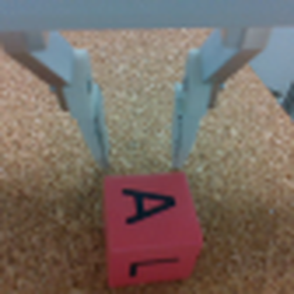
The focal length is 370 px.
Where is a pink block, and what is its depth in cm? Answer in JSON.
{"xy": [152, 232], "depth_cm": 14.0}
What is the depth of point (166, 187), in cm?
15.5
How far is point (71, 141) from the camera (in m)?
0.212
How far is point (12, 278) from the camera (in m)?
0.156
